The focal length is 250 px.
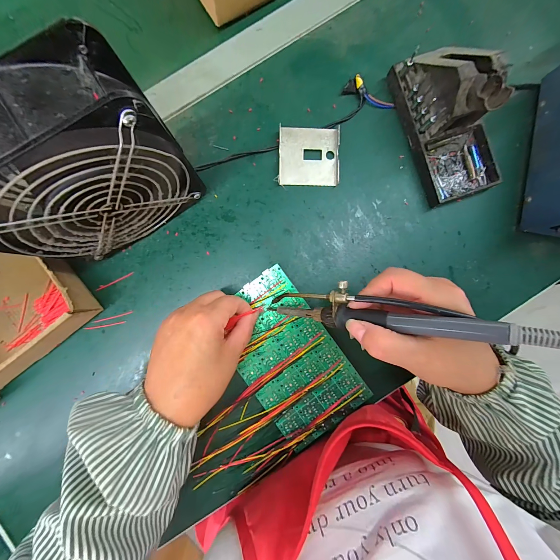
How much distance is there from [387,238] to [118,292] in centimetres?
31.6

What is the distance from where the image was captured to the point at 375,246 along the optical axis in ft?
0.931

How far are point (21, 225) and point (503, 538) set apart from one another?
1.208ft

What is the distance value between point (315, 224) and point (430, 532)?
0.274 meters

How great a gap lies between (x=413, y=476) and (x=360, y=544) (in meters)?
0.064

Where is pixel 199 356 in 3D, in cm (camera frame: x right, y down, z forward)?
(-6.0, 5.7, 18.2)

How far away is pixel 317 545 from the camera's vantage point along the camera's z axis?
0.181 metres

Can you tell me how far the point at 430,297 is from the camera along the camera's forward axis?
0.167 metres

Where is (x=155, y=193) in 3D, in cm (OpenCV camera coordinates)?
(-11.2, -7.8, 22.1)

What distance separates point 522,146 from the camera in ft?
0.977

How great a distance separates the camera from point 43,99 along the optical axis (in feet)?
0.448

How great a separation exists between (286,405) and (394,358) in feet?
0.469

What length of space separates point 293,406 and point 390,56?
42.1 centimetres

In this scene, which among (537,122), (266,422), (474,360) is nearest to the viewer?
(474,360)

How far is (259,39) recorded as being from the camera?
0.951 ft

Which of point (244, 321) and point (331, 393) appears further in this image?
point (331, 393)

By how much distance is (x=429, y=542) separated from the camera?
0.166 metres

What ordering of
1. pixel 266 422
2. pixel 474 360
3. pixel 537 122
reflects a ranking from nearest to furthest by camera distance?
pixel 474 360
pixel 266 422
pixel 537 122

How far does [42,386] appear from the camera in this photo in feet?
0.914

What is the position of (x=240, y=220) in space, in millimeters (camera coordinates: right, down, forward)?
(-45, -69, 282)

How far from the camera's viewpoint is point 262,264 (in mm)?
281

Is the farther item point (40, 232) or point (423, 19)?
point (423, 19)

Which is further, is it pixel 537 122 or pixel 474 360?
pixel 537 122
